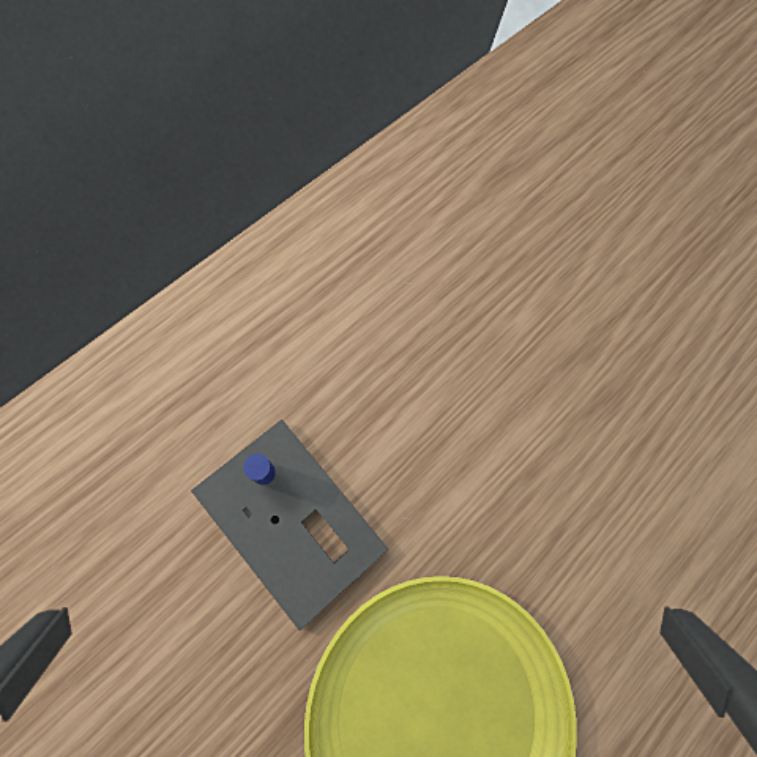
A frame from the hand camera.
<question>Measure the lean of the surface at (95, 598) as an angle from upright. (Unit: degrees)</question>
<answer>90°.</answer>
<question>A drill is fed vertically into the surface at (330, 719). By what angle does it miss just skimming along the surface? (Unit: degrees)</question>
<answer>60°.</answer>
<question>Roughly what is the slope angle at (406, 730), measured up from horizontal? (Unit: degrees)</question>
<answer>0°.</answer>
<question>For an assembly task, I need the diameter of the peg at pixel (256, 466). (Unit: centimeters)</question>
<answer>1.9 cm.</answer>
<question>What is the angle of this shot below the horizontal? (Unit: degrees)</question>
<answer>74°.</answer>
